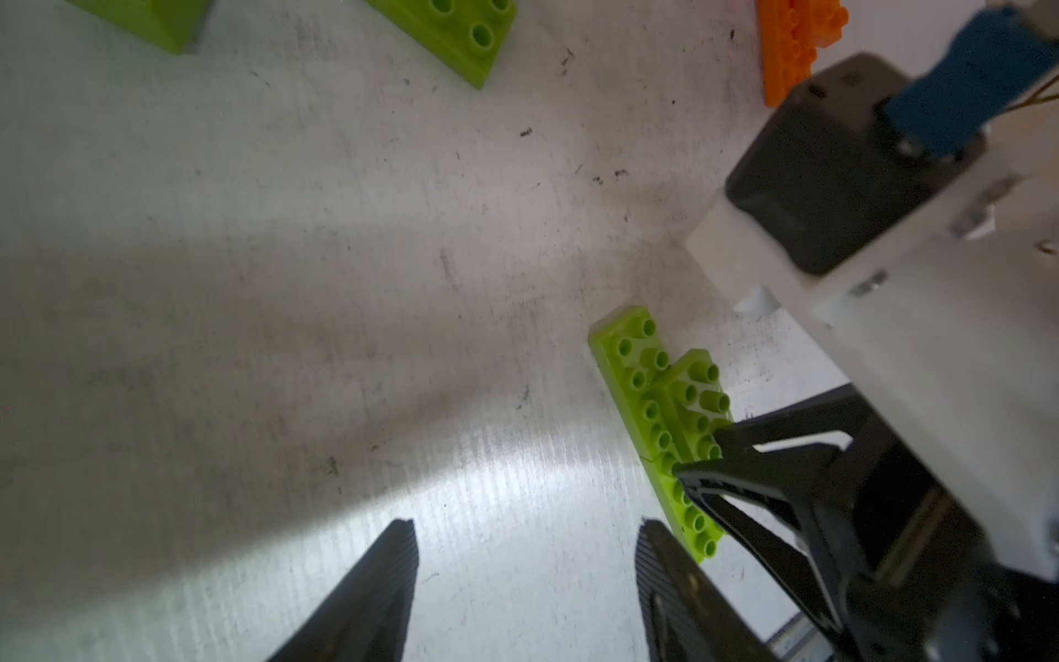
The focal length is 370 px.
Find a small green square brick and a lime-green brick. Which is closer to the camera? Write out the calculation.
Small green square brick: at (461, 28), depth ≈ 13.2 cm
Lime-green brick: at (670, 426), depth ≈ 17.3 cm
Comparison: 13.2 < 17.3
Answer: small green square brick
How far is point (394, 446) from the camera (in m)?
0.135
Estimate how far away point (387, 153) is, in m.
0.132
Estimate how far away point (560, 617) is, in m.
0.165
